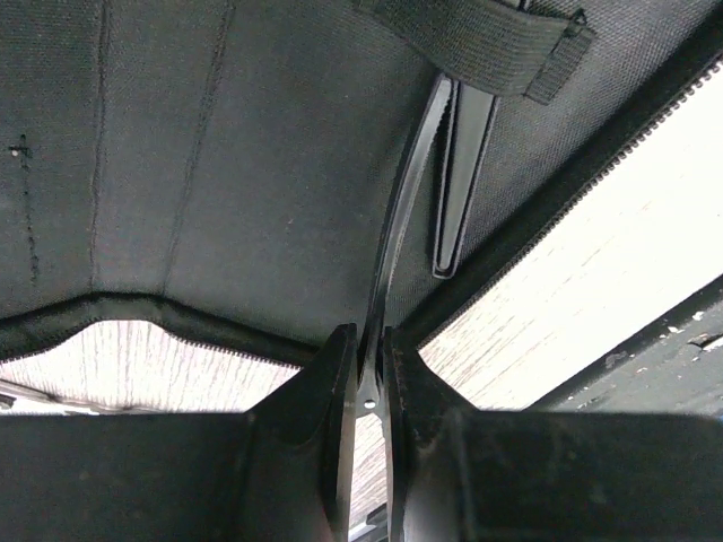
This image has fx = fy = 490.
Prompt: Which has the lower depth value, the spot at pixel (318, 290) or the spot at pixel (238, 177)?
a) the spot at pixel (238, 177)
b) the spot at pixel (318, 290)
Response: a) the spot at pixel (238, 177)

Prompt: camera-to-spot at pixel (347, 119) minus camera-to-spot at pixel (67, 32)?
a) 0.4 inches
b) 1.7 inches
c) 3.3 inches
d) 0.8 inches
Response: d) 0.8 inches

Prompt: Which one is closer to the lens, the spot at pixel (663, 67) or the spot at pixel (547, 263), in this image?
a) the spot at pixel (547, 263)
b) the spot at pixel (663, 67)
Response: b) the spot at pixel (663, 67)

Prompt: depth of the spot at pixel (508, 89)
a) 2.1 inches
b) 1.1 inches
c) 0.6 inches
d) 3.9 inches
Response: d) 3.9 inches

